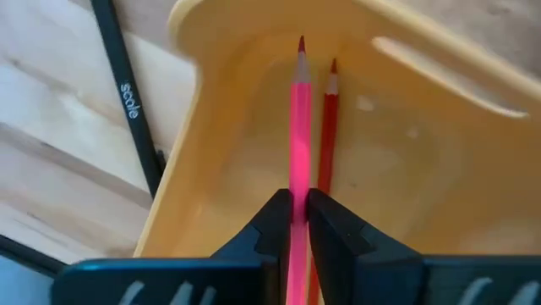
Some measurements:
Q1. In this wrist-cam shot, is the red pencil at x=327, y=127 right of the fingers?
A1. yes

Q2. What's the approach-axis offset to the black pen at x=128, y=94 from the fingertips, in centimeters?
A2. That'd be 5.3 cm.

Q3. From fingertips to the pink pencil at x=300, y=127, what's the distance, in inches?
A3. It measures 1.3 in.

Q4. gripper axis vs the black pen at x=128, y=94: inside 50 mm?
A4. no

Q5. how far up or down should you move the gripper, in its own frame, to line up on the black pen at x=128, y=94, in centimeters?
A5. Go 3.3 cm up.

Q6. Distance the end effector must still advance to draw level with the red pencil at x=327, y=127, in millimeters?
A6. 46 mm more.

